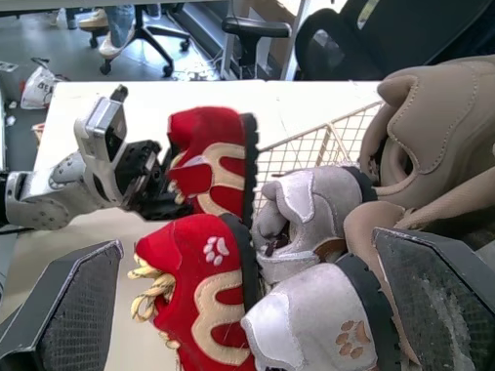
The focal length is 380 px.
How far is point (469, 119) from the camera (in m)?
0.179
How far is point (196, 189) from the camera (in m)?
0.285
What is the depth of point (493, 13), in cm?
86.4
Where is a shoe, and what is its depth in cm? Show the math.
Location: (212, 172)
Endpoints: (171, 162), (256, 168)
Size in the image = √((256 - 171)² + (168 - 162)²) = 85 px
Physical size ≈ 6.4 cm
Depth = focal length · physical size / size in the image = 380 · 6.4 / 85 = 28.6 cm
